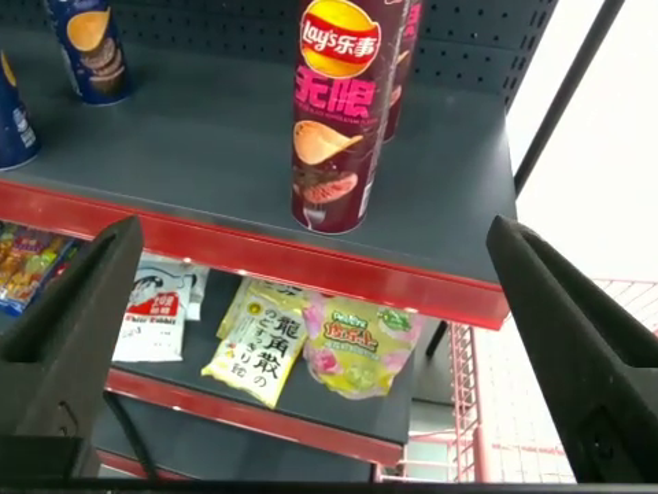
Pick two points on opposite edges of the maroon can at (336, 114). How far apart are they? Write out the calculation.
True size ≈ 6.6 cm
Edges: (293, 111), (390, 119)
Size in pixels = √((390 - 293)² + (119 - 111)²) = 97 px
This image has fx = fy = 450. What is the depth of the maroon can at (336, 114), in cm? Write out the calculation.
Depth = focal length · true size / size in pixels = 450 · 6.6 / 97 = 30.6 cm
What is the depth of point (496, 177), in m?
0.429
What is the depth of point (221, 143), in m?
0.468
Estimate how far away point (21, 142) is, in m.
0.427
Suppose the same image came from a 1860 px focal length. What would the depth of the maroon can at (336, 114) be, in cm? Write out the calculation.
Depth = focal length · true size / size in pixels = 1860 · 6.6 / 97 = 126.6 cm
